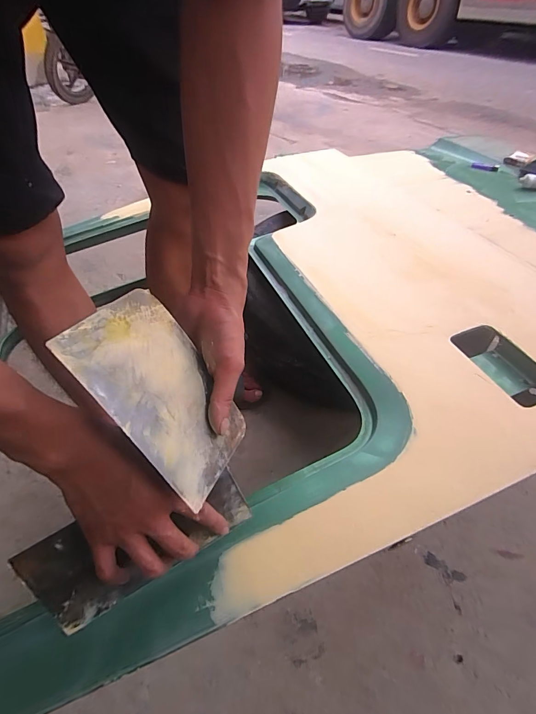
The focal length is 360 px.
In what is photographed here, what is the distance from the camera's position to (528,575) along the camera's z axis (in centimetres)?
59.4

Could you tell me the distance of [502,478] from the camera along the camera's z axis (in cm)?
41.4

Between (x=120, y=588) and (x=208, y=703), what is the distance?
0.28 metres

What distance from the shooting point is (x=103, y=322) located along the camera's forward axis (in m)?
0.27

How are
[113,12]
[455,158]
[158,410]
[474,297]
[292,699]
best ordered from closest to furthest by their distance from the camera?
[158,410] < [113,12] < [292,699] < [474,297] < [455,158]

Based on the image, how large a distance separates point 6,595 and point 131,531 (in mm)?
456

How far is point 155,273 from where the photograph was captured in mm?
595

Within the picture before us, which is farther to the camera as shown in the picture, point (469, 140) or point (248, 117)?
point (469, 140)

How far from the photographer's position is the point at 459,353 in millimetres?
537

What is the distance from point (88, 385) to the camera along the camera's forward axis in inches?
9.82

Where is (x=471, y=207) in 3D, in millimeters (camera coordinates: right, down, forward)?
(519, -382, 912)

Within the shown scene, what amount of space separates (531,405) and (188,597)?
477 mm

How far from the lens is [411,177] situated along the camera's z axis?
110.7cm

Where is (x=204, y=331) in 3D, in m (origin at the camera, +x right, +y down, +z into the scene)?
(-0.059, -0.024, 0.332)

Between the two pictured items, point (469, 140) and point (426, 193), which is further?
point (469, 140)

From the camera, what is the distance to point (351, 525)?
0.38 m

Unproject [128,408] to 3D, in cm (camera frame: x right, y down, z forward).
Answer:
(-10.5, 3.9, 27.0)

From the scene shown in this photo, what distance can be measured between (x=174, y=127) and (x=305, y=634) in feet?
2.36

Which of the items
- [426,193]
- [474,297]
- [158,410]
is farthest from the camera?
[426,193]

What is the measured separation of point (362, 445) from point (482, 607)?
36.6 cm

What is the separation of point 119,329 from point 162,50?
308 millimetres

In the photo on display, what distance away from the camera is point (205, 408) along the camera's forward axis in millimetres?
326

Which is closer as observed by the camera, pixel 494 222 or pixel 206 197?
pixel 206 197
